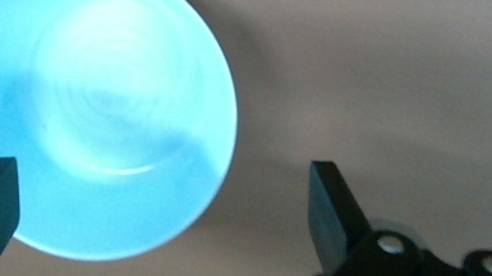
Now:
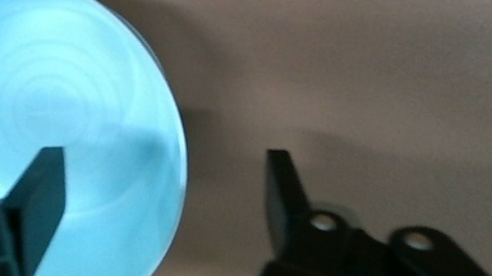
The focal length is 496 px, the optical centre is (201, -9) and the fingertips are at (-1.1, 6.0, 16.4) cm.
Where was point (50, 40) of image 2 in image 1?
[117, 24]
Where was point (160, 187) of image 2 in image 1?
[206, 146]
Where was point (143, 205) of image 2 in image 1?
[189, 165]
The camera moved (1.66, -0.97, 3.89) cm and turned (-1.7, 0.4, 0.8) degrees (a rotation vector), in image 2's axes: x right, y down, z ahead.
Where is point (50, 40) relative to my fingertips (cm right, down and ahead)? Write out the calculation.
Match in image 1: (117, 24)
Lens distortion: small
Without the rotation = (117, 24) rotated by (1.7, -0.4, -0.8) degrees = (114, 10)
Parallax in x = 114 − 50 = 64 px
Pixels from centre = 114 − 201 = -87 px
Depth = (focal length × move right − pixels from centre × move ahead) / parallax = (496 × 1.66 − (-87) × 3.89) / 64 = (823.36 − (-338.43)) / 64 = 1161.79 / 64 = 18.2 cm
Right of the camera = (x − centre x) × depth / focal length = (50 − 201) × 18.2 / 496 = -5.5 cm
Down from the camera = (y − centre y) × depth / focal length = (40 − (-9)) × 18.2 / 496 = 1.8 cm
Offset = (right, down, depth) − fingertips = (-5.5, 1.8, 18.2) − (-1.1, 6.0, 16.4) = (-4.4, -4.2, 1.8) cm
Is that point where the fingertips would close? no
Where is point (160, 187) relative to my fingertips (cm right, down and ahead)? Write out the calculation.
Match in image 1: (206, 146)
Lens distortion: small
Without the rotation = (206, 146) rotated by (1.7, -0.4, -0.8) degrees = (205, 130)
Parallax in y = 130 − 187 = -57 px
Pixels from centre = 130 − (-9) = 139 px
Depth = (focal length × move down − pixels from centre × move ahead) / parallax = (496 × (-0.97) − 139 × 3.89) / (-57) = (-481.12 − 540.71) / (-57) = -1021.83 / (-57) = 17.9 cm
Right of the camera = (x − centre x) × depth / focal length = (160 − 201) × 17.9 / 496 = -1.5 cm
Down from the camera = (y − centre y) × depth / focal length = (187 − (-9)) × 17.9 / 496 = 7.1 cm
Offset = (right, down, depth) − fingertips = (-1.5, 7.1, 17.9) − (-1.1, 6.0, 16.4) = (-0.4, 1.1, 1.5) cm
Is that point where the fingertips would close? maybe
